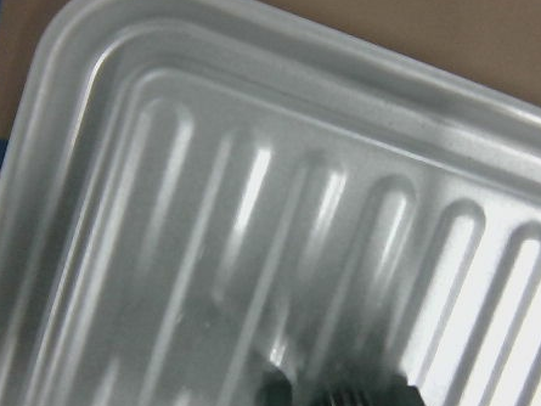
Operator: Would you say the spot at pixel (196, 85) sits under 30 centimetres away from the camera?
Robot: yep
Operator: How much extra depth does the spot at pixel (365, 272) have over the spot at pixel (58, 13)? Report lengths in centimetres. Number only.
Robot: 2.3
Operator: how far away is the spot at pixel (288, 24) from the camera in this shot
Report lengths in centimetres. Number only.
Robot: 13.5
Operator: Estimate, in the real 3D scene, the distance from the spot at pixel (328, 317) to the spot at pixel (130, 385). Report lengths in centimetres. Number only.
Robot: 5.5
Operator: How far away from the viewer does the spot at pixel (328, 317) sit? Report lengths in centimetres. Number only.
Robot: 15.1
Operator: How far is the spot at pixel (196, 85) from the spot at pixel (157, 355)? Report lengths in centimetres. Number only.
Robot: 7.0
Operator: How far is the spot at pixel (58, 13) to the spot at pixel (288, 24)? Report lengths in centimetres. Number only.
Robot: 5.1
